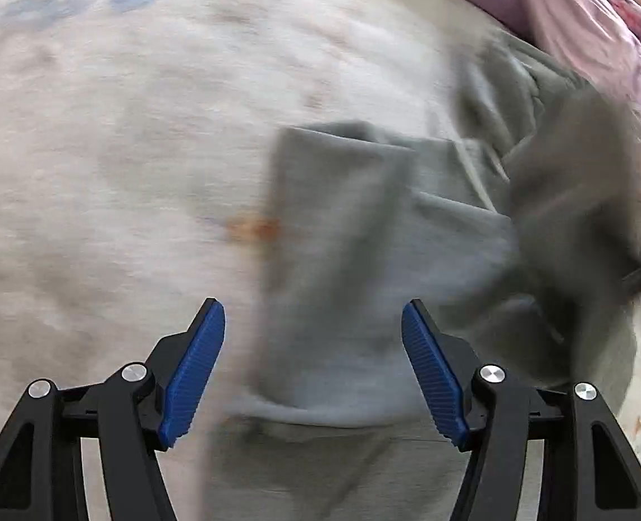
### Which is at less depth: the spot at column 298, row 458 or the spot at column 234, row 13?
the spot at column 298, row 458

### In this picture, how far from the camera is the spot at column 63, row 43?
6.8 inches

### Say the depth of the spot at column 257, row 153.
8.2 inches

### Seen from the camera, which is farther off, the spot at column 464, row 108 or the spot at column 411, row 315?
the spot at column 464, row 108

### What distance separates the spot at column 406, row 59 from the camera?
10.7 inches

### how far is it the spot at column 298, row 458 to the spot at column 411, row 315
4.9 inches

